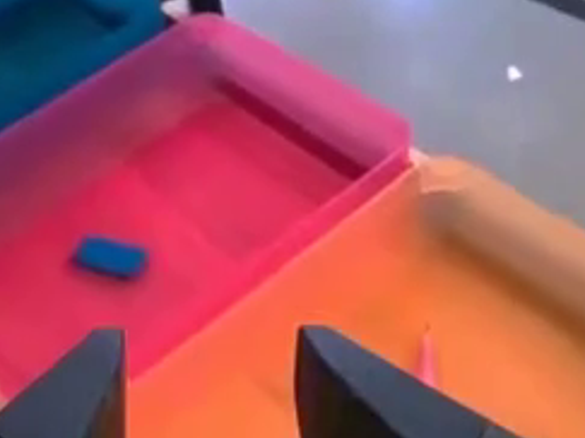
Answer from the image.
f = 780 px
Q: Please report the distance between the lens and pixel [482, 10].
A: Around 2.086 meters.
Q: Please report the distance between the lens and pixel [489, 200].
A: Around 0.422 meters.
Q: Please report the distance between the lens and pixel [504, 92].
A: Around 1.869 meters.
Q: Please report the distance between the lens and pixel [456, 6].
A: Around 2.113 meters.
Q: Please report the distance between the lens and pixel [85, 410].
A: Around 0.075 meters.
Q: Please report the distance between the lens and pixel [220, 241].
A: Around 0.484 meters.
